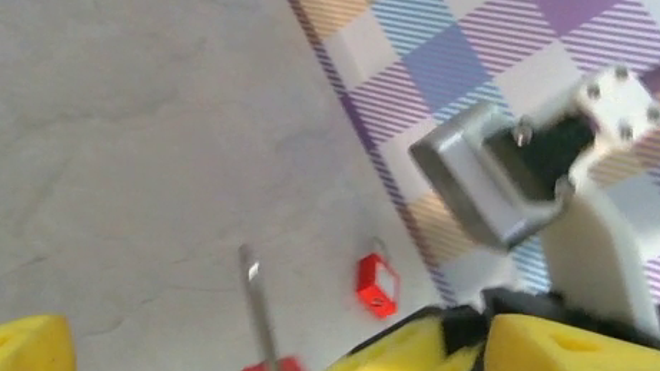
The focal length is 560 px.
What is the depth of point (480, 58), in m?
0.707
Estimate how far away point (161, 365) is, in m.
0.308
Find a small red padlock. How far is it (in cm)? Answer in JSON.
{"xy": [377, 281], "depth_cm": 50.5}
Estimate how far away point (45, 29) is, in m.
0.374
